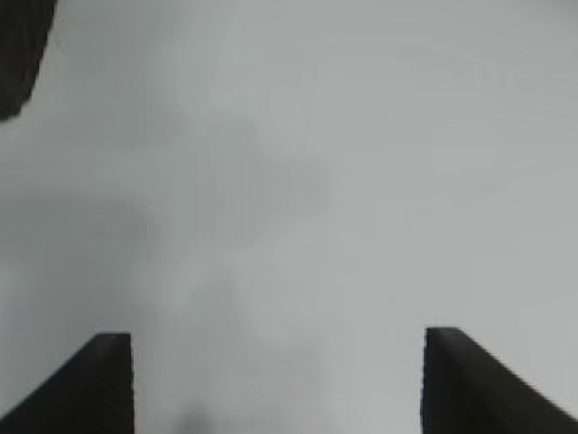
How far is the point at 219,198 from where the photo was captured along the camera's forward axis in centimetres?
34.2

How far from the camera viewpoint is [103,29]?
1.228 ft

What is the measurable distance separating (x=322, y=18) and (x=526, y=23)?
0.366 ft

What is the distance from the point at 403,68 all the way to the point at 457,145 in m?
0.052

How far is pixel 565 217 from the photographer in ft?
1.134

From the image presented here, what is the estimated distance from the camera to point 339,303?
0.327 m

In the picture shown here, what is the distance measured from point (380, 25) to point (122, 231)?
179 millimetres

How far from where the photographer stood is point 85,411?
95 millimetres

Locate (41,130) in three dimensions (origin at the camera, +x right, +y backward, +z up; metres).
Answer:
(-0.127, -0.351, 0.044)

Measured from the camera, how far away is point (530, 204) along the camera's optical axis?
34.7 cm

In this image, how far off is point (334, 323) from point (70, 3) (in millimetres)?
227

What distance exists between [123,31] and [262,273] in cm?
15.6

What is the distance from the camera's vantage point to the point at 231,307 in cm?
32.5

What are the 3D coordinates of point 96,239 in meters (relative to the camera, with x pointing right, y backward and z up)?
(-0.093, -0.333, -0.011)

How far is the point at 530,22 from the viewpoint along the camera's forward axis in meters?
0.386

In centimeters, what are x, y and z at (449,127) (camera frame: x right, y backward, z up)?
(8.2, -36.1, 4.6)

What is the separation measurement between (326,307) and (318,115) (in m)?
0.101

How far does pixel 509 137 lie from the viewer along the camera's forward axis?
1.182ft

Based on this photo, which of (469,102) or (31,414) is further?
(469,102)
